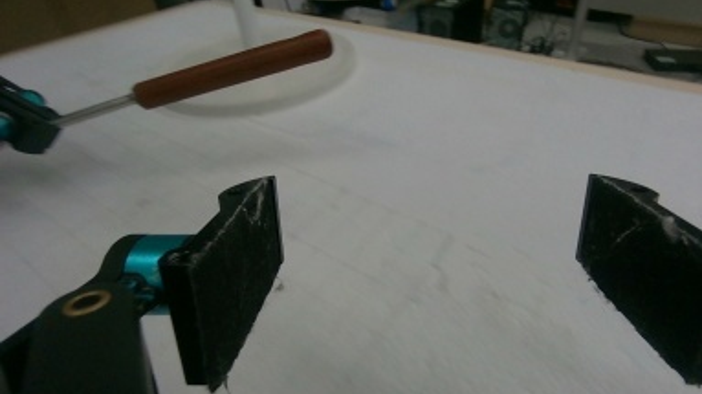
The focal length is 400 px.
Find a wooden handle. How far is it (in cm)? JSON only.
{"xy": [281, 55], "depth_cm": 24.2}
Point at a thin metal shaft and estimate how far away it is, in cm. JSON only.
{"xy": [72, 116], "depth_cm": 25.2}
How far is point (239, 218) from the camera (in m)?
0.078
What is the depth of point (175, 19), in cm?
59.5
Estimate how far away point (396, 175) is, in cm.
26.9
